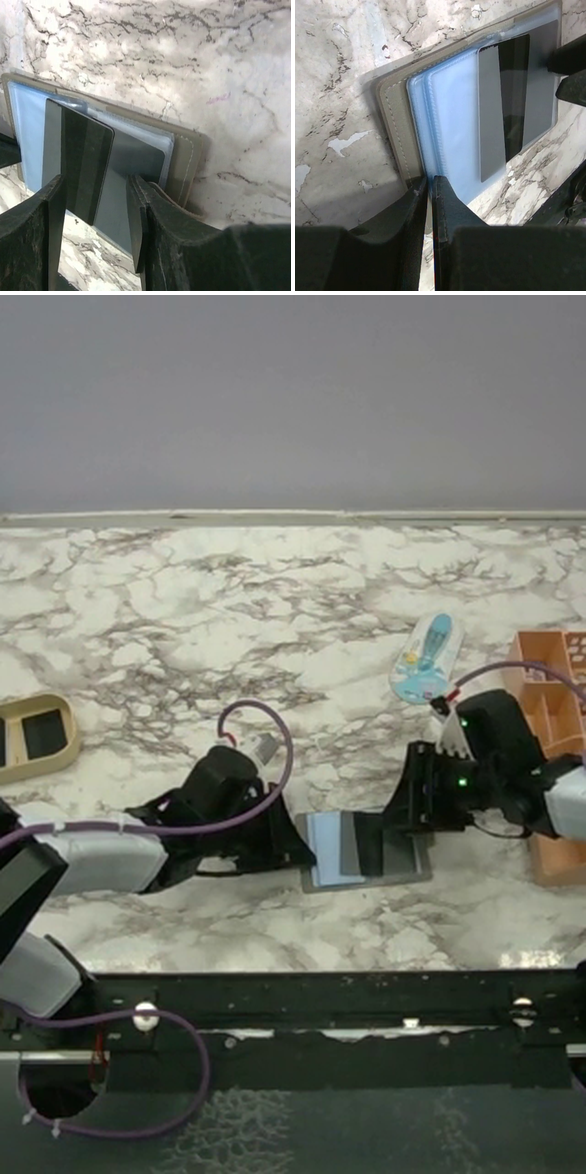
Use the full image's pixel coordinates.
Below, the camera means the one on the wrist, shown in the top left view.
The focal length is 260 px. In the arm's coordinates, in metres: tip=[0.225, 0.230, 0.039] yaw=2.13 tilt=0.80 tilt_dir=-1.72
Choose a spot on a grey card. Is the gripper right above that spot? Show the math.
Grey card: pixel (77, 160)
Spot straight below the gripper: (117, 167)
Error right in the image ≈ -0.032 m
Error up in the image ≈ -0.004 m
Image right, in the arm's axes = (cos(yaw), sin(yaw)) = (cos(2.13), sin(2.13)) = (-0.531, 0.848)
Image up, in the arm's axes = (-sin(yaw), cos(yaw)) = (-0.848, -0.531)
Move = error right · image right + error up · image up = -0.032 · (-0.531, 0.848) + (-0.004) · (-0.848, -0.531) = (0.020, -0.025) m
Goal = tip + move = (0.225, 0.230) + (0.020, -0.025) = (0.245, 0.205) m
Distance to move = √(0.020² + (-0.025)²) = 0.032 m
Lined up (within 0.02 m)? 0.032 ≥ 0.02, so no
